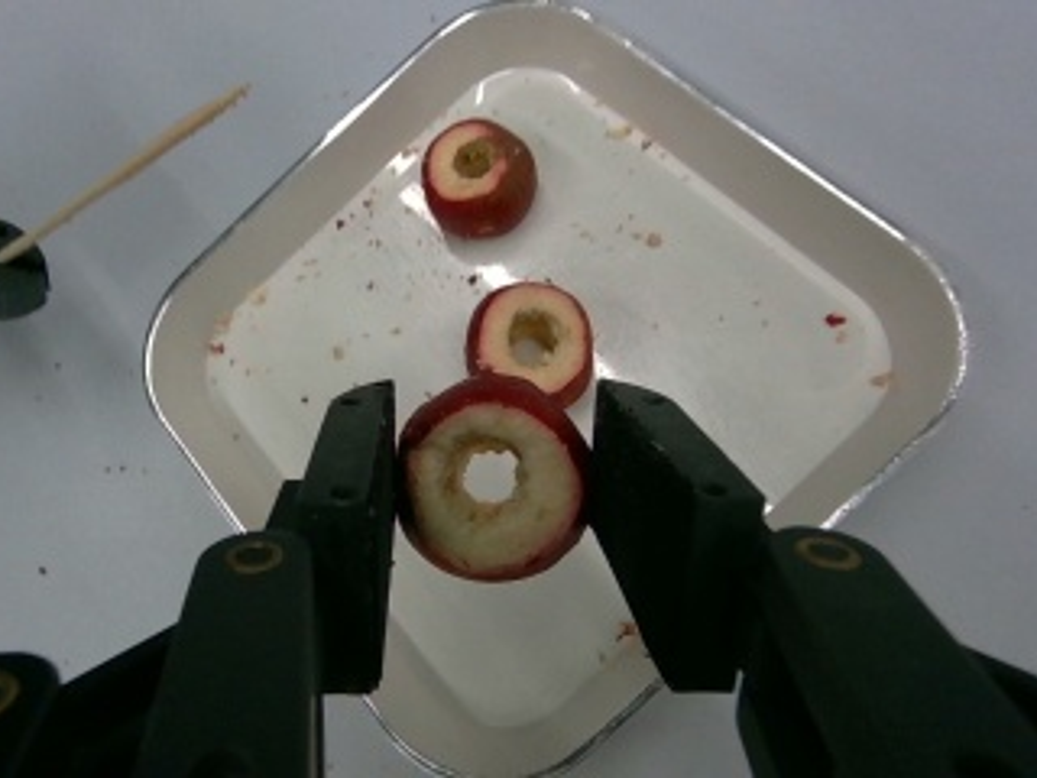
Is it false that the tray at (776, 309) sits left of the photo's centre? yes
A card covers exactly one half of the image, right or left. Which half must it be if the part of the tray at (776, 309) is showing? left
